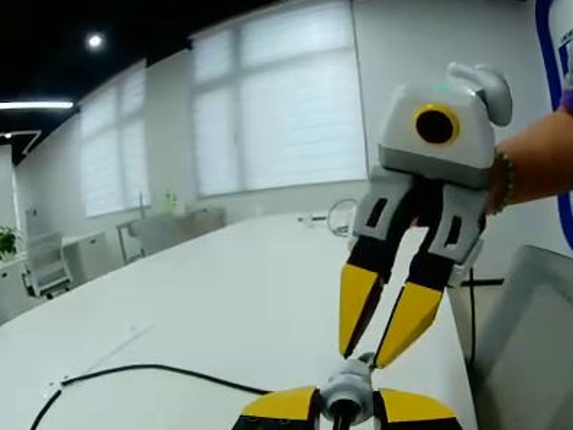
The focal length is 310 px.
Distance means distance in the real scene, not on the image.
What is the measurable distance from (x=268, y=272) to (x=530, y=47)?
2.601 metres

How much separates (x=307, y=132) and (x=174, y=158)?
1456 millimetres

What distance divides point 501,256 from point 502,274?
155 mm

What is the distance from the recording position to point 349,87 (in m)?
2.308

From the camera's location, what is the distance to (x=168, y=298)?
2.421 ft

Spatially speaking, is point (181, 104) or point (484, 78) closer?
point (484, 78)

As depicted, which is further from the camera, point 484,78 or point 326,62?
point 326,62

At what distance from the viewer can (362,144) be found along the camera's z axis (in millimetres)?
2327

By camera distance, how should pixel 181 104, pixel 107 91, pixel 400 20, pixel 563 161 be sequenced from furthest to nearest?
pixel 107 91 > pixel 181 104 > pixel 400 20 > pixel 563 161

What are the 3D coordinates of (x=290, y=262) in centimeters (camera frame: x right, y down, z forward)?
(1.0, 14.4, 92.3)

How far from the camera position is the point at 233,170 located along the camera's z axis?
109.71 inches

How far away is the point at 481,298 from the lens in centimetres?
187.6

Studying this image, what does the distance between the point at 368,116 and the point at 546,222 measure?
5.484ft

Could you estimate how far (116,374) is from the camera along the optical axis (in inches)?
15.64

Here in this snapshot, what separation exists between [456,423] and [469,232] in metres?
0.128

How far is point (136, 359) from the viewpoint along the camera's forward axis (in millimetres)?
443

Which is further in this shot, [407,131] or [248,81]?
[248,81]

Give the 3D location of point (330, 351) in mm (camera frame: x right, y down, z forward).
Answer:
(60, 199, 414)

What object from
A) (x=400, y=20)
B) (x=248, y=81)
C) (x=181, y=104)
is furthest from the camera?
(x=181, y=104)

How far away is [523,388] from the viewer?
19.2 centimetres

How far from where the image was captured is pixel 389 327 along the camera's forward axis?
143 mm

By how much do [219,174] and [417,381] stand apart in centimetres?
273.2

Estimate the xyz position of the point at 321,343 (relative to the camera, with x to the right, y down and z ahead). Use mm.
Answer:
(50, 197, 438)
